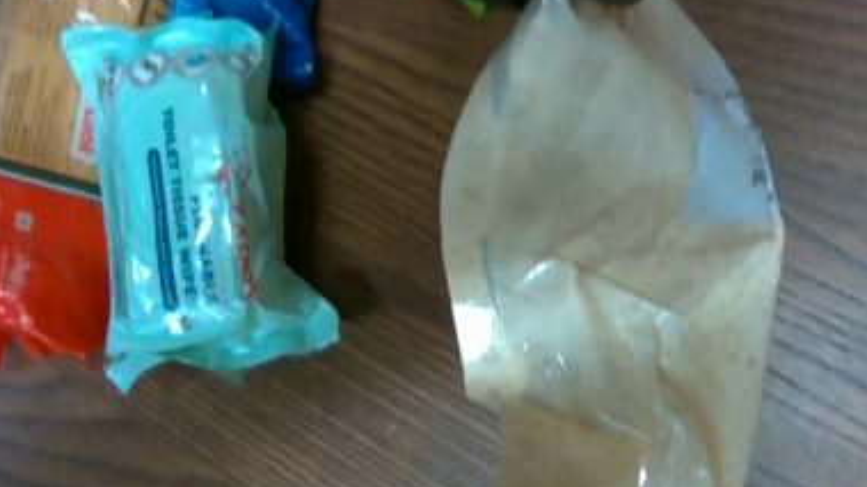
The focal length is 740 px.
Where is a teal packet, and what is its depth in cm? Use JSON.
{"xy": [218, 309], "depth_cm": 22.5}
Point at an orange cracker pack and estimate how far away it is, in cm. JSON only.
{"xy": [14, 252], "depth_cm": 23.7}
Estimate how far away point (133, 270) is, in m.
0.229
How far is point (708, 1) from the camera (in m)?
0.239
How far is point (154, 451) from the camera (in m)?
0.269
